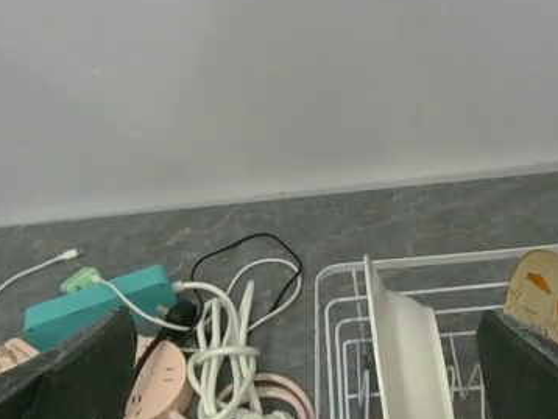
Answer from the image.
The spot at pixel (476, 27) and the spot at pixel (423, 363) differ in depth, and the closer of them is the spot at pixel (423, 363).
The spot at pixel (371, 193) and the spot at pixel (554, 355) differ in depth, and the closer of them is the spot at pixel (554, 355).
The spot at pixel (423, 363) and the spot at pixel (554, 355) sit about 0.284 meters from each other.
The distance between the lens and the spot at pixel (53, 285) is 0.760 meters.
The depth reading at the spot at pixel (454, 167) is 0.804 meters.
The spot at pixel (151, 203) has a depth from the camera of 0.849 meters.
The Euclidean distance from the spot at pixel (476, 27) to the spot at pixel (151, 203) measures 0.472 meters.
